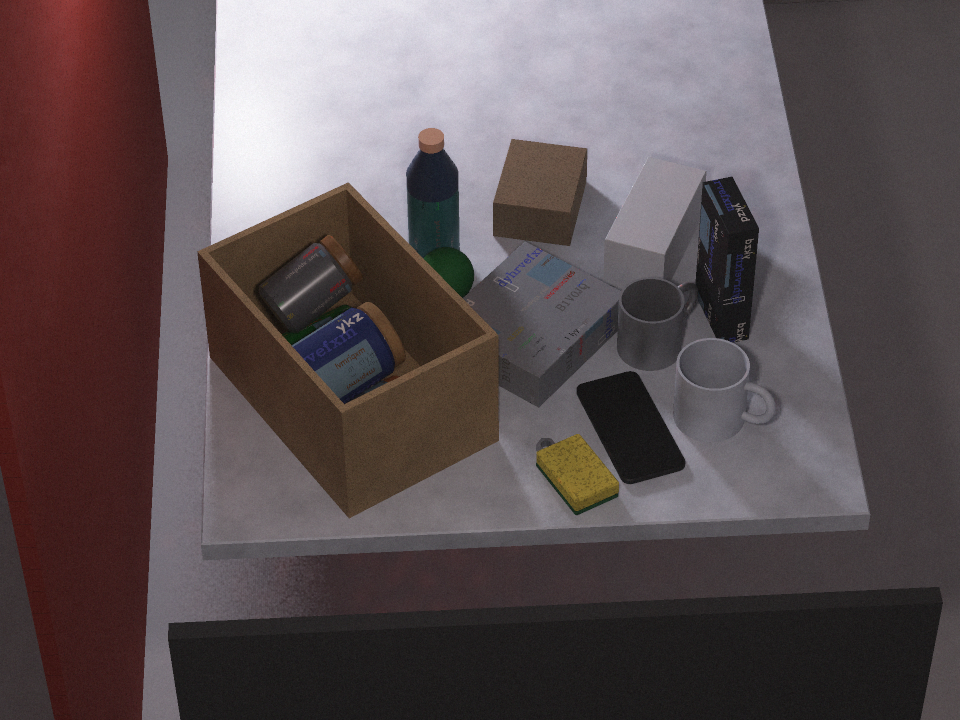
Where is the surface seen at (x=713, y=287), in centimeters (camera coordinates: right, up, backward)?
(27.0, 8.4, -297.9)

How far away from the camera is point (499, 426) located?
2.918 meters

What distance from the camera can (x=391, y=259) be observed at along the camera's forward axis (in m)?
2.919

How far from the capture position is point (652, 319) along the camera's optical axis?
3.018 m

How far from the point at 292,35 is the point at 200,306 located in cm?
103.1

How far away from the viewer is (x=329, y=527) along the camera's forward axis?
2816mm

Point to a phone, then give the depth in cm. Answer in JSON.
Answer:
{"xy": [630, 427], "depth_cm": 290.4}

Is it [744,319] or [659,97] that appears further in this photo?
[659,97]

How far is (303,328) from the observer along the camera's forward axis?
290.3cm

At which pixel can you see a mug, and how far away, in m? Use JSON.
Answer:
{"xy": [652, 322], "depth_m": 2.921}

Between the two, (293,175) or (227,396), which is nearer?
(227,396)

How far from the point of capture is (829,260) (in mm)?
4421

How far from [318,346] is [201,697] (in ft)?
1.438

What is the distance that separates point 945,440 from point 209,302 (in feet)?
5.309

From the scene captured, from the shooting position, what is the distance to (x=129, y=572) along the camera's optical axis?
3.684 m

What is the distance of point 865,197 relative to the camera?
4.531m

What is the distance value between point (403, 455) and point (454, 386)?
0.096m

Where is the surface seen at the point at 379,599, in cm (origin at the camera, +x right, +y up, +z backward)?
(-15.2, -36.3, -391.4)

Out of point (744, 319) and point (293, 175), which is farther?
point (293, 175)
